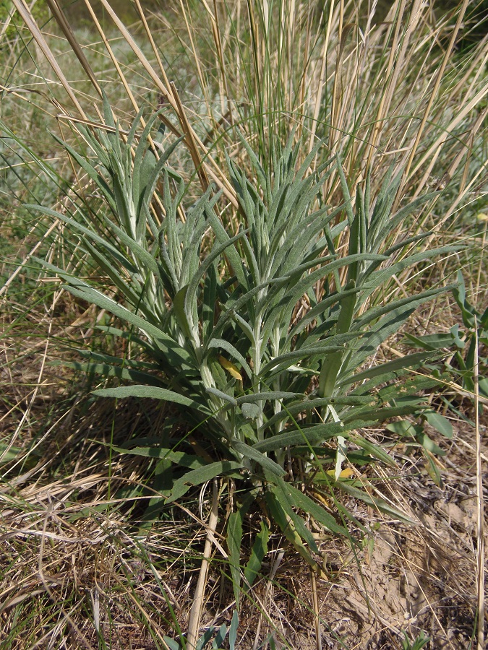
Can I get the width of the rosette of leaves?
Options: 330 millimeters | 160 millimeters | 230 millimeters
330 millimeters
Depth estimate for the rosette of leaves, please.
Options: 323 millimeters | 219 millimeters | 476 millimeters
476 millimeters
